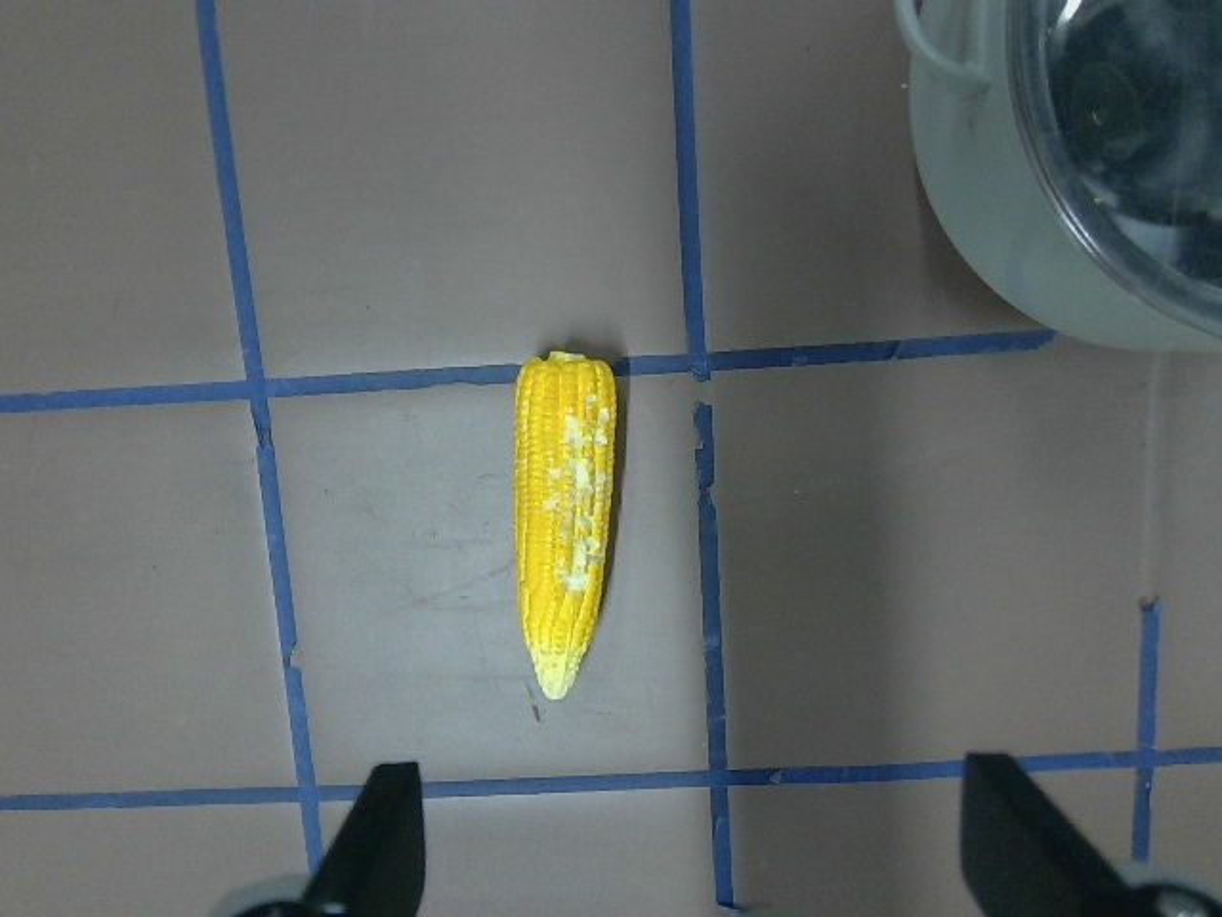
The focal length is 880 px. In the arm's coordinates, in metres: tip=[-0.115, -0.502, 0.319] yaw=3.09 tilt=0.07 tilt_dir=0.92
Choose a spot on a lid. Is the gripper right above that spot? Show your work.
Lid: pixel (1117, 77)
Going straight down, the gripper lands at: (662, 471)
Offset right in the image ≈ 0.205 m
Offset up in the image ≈ 0.189 m
Image right, in the arm's axes = (cos(yaw), sin(yaw)) = (cos(3.09), sin(3.09)) = (-0.999, 0.052)
Image up, in the arm's axes = (-sin(yaw), cos(yaw)) = (-0.052, -0.999)
Move = offset right × image right + offset up × image up = 0.205 × (-0.999, 0.052) + 0.189 × (-0.052, -0.999) = (-0.215, -0.178) m
Goal = tip + move = (-0.115, -0.502) + (-0.215, -0.178) = (-0.330, -0.680) m
Length of the move = √((-0.215)² + (-0.178)²) = 0.279 m
Lined up (within 0.02 m)? 0.279 ≥ 0.02, so no
